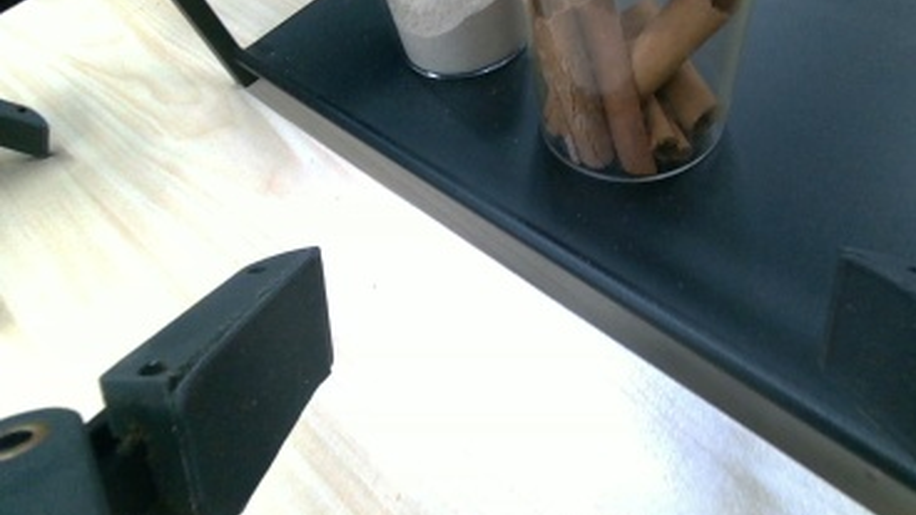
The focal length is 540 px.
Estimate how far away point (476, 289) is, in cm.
17.6
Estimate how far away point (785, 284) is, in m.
0.150
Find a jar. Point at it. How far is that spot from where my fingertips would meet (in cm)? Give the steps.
Where the fingertips would meet: at (569, 264), depth ≈ 11.2 cm
Jar: at (635, 1), depth ≈ 12.7 cm
Ahead = object depth - fingertip depth = 12.7 - 11.2 = 1.5 cm
Right of the fingertips ≈ 1.7 cm
Down from the fingertips ≈ -6.1 cm
Distance = sqrt(ahead^2 + right^2 + down^2) = sqrt(1.5^2 + 1.7^2 + (-6.1)^2) = 6.5 cm
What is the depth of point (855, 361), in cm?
8.8
